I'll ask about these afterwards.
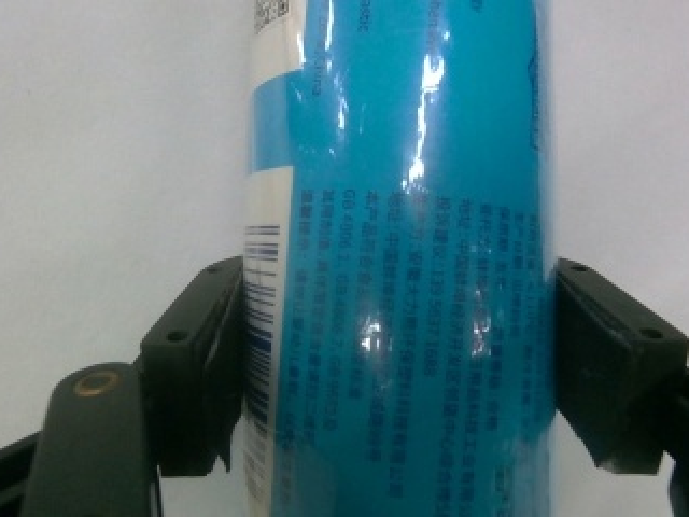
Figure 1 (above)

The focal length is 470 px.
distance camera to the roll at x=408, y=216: 6.1 centimetres
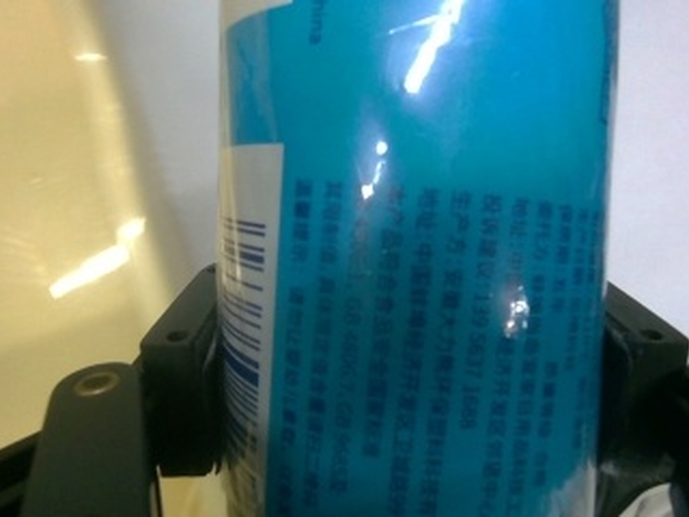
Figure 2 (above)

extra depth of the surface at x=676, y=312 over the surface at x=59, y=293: 7.8 centimetres
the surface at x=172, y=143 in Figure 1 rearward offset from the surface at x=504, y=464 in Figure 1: 5.5 centimetres
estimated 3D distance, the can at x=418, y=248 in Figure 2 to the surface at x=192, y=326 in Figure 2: 3.8 centimetres
